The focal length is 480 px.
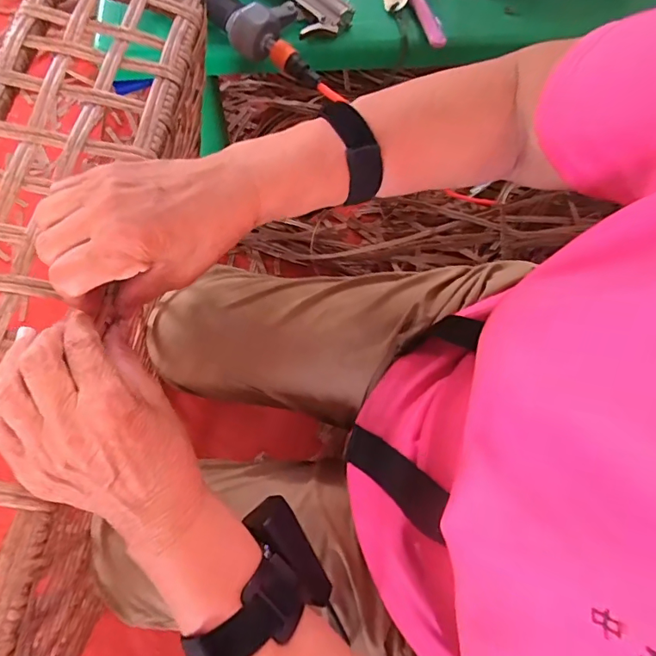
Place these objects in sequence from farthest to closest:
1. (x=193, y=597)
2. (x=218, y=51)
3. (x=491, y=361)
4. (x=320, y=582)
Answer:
(x=218, y=51) → (x=320, y=582) → (x=491, y=361) → (x=193, y=597)

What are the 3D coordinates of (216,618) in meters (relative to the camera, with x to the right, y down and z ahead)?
(-0.061, 0.155, 0.267)

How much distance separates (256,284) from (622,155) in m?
0.32

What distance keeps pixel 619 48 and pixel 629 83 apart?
0.03m

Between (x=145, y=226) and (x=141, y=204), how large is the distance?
0.045ft

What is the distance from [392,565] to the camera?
38.2cm

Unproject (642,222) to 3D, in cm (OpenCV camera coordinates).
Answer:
(14.4, -5.0, 23.6)

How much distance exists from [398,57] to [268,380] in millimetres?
423

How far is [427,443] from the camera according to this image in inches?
14.29

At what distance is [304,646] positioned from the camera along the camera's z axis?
28.4 centimetres

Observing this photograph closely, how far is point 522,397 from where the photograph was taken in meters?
0.28

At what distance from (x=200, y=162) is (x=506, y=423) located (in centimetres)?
23.0

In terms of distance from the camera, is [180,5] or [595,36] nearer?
[595,36]

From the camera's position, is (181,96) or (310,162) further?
(181,96)

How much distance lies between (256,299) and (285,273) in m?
0.53

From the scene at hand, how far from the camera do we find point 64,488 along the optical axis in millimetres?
254

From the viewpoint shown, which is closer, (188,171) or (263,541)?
(188,171)

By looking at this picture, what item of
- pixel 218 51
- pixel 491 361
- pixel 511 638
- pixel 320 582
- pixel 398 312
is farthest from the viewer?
pixel 218 51

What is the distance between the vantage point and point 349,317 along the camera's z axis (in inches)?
18.12

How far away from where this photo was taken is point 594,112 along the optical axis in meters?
0.27

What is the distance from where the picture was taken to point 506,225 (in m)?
1.01

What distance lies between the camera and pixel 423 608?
1.196ft

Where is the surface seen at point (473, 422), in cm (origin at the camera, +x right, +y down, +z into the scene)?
(8.4, 5.4, 30.0)
